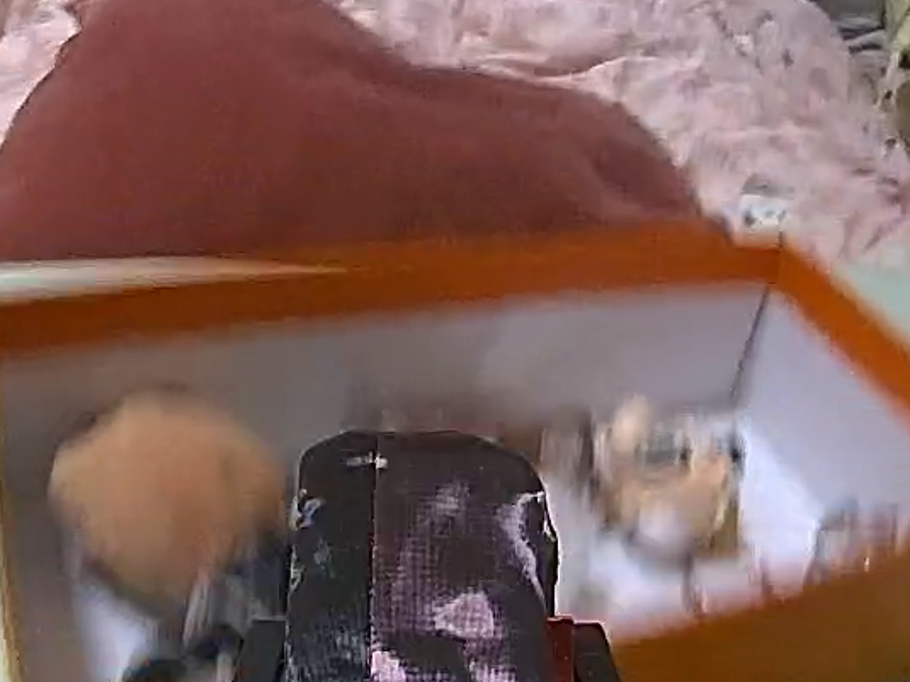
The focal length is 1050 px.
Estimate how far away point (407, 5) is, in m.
0.914
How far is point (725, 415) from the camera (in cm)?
34.3
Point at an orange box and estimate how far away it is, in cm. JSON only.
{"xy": [691, 322], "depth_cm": 31.6}
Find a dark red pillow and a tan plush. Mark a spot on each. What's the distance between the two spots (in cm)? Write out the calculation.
Dark red pillow: pixel (218, 114), depth ~ 40.2 cm
Tan plush: pixel (170, 483), depth ~ 23.7 cm
Difference across the image ~ 13.3 cm
Depth difference = 40.2 - 23.7 = 16.5 cm
Total distance = sqrt(difference across the image**2 + depth difference**2) = sqrt(13.3**2 + 16.5**2) = 21.2 cm
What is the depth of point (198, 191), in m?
0.385
